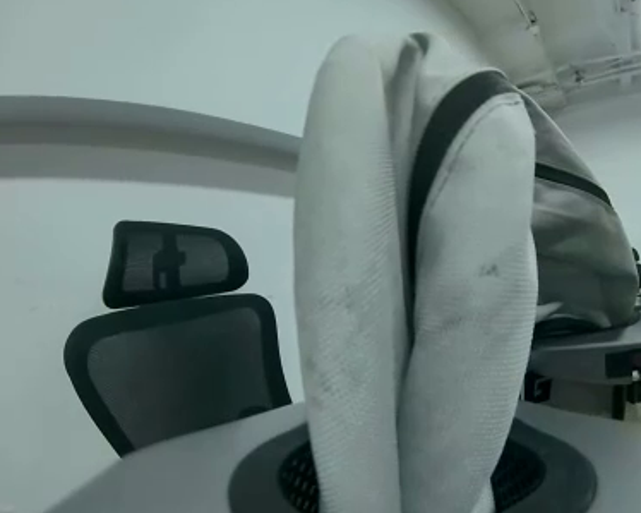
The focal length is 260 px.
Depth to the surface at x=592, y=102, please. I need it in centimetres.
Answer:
164.1 centimetres
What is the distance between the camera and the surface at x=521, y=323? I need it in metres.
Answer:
0.051 metres
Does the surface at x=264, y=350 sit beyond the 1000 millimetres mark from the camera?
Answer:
No
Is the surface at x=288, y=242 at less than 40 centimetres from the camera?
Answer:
No
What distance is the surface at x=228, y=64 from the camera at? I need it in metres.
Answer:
0.648 metres
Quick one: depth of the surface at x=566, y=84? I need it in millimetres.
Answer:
1631 millimetres
